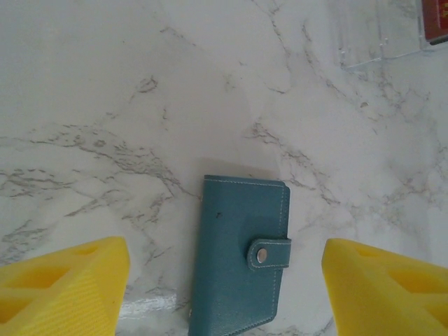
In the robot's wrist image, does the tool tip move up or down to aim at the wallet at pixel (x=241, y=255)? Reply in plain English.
Down in the wrist-cam view.
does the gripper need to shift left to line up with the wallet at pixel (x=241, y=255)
No
